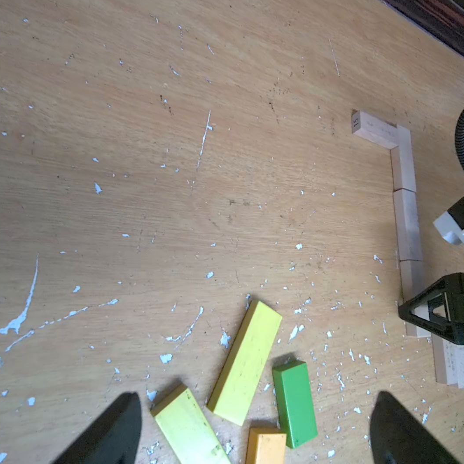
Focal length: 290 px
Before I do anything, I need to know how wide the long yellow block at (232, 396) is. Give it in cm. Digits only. 3.3
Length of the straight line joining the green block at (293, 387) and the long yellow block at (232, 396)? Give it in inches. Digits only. 2.4
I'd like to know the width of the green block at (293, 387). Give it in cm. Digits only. 3.2
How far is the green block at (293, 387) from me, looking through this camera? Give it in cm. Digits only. 26.1
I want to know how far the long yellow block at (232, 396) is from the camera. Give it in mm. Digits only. 233
